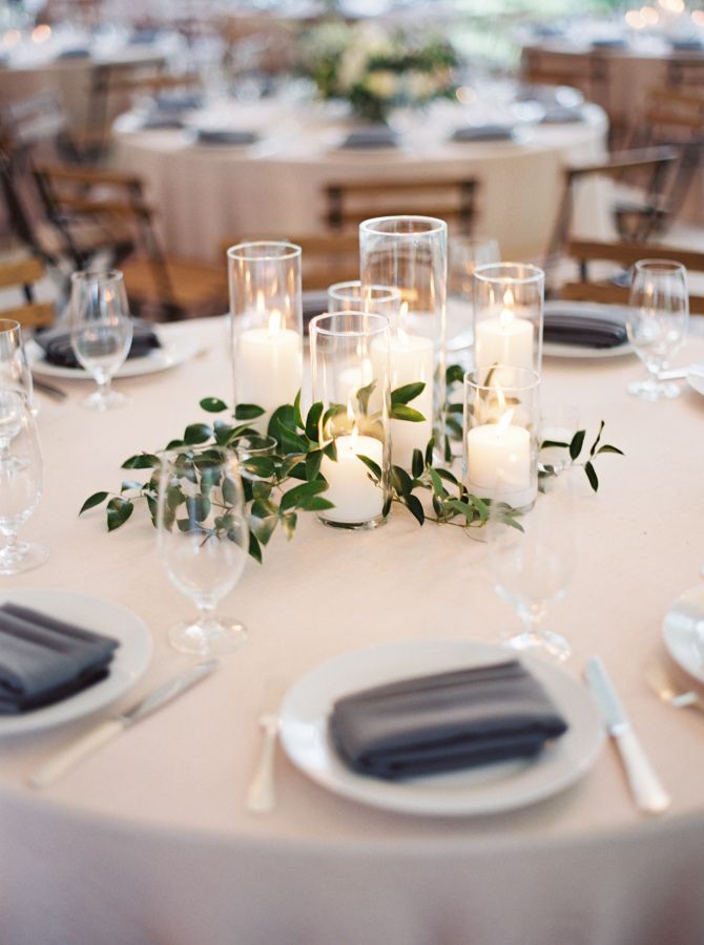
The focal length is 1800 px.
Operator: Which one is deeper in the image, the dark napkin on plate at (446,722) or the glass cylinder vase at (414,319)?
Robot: glass cylinder vase
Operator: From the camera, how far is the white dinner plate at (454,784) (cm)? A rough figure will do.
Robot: 143
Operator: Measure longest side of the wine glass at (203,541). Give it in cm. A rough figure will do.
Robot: 18
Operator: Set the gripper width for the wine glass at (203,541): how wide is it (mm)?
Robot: 78
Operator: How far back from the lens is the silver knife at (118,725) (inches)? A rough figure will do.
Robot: 60
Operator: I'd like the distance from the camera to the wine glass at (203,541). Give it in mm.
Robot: 1596
